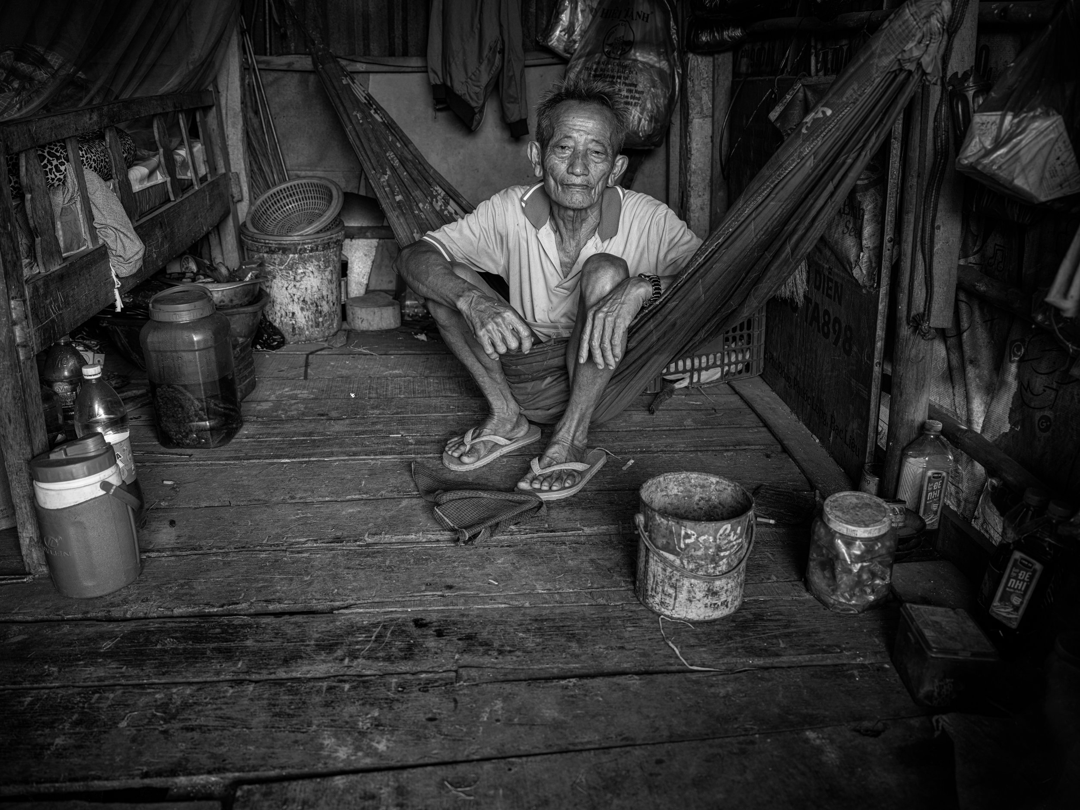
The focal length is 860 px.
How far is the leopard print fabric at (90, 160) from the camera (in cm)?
254.7
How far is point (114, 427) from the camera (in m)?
2.21
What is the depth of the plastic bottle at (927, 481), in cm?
208.0
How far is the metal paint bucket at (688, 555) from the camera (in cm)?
181.4
